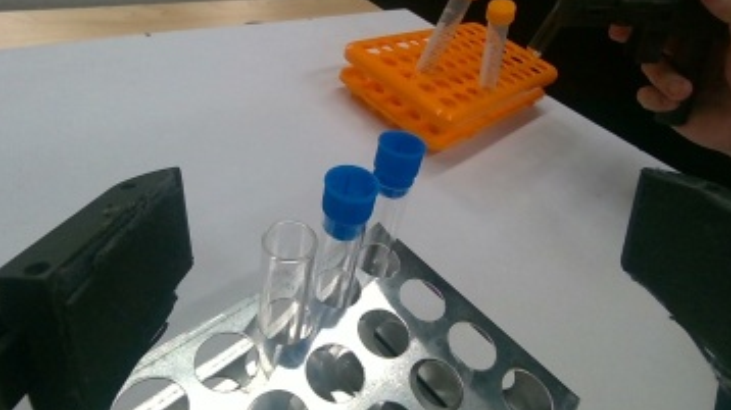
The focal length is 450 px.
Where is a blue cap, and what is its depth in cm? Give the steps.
Pixel: (348, 180)
Opposite edges: (350, 166), (350, 239)
Size in pixels = 239 - 166 = 73 px
Real size ≈ 2.2 cm
Depth = focal length × real size / size in pixels = 450 × 2.2 / 73 = 13.6 cm
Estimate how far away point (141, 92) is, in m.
0.337
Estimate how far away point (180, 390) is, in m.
0.121
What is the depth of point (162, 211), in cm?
7.9
